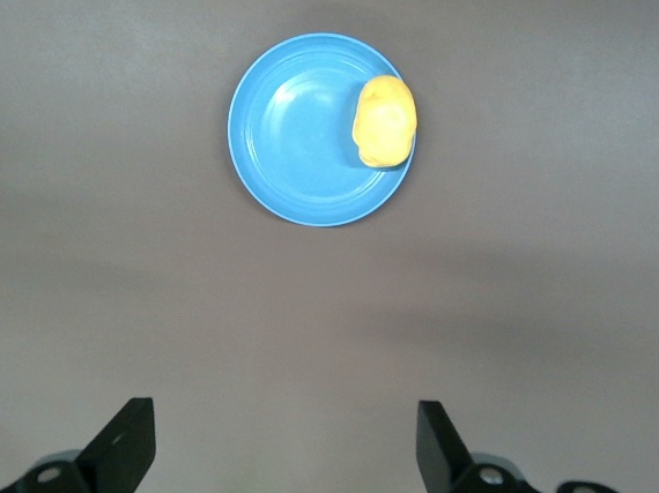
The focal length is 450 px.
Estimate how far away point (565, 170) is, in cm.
50.1
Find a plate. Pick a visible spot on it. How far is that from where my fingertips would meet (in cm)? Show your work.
Where the fingertips would meet: at (290, 410), depth ≈ 16.4 cm
Plate: at (295, 136), depth ≈ 49.4 cm
Ahead = object depth - fingertip depth = 49.4 - 16.4 = 33.0 cm
Right of the fingertips ≈ -1.6 cm
Down from the fingertips ≈ -18.2 cm
Distance = sqrt(ahead^2 + right^2 + down^2) = sqrt(33.0^2 + (-1.6)^2 + (-18.2)^2) = 37.7 cm
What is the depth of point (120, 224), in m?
0.527
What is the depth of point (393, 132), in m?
0.442
